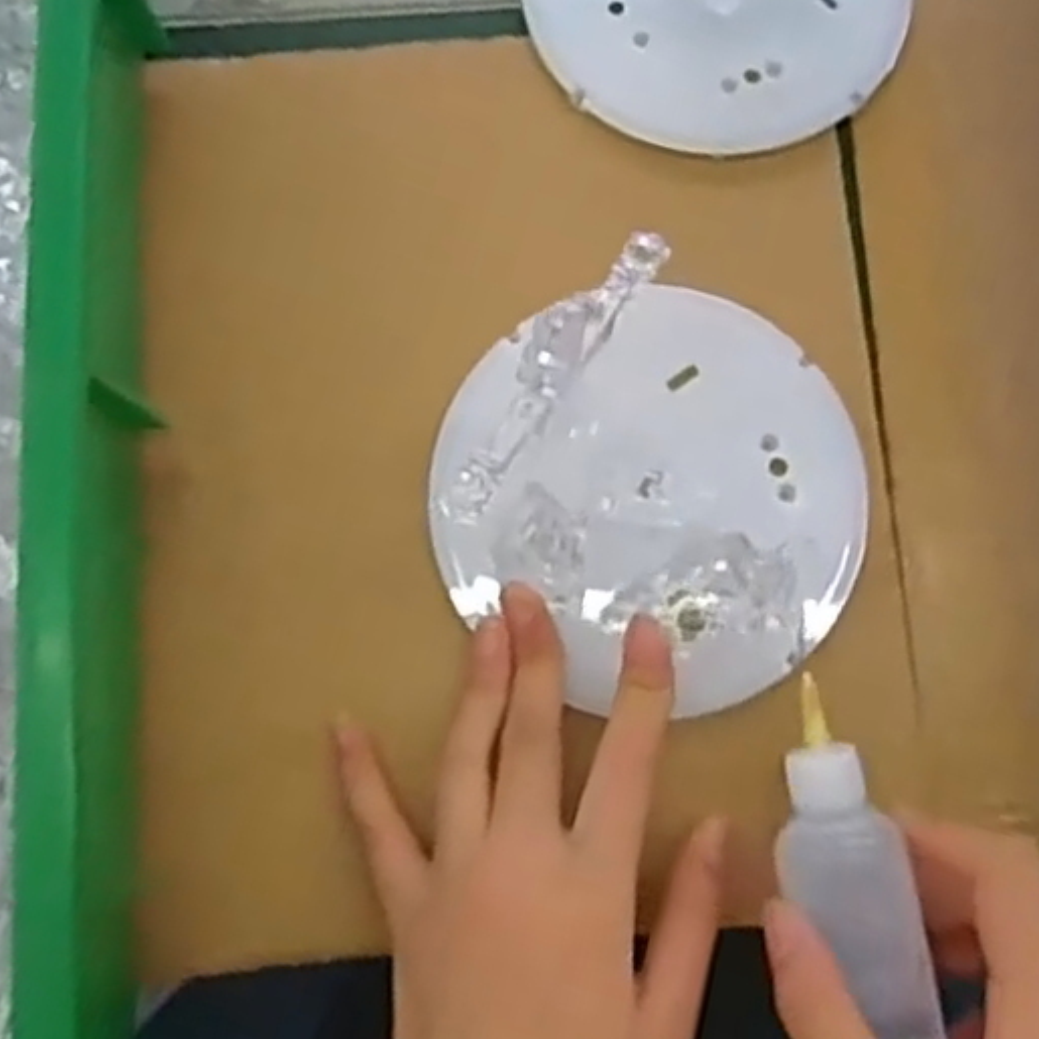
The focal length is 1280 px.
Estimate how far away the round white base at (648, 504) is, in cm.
38.5
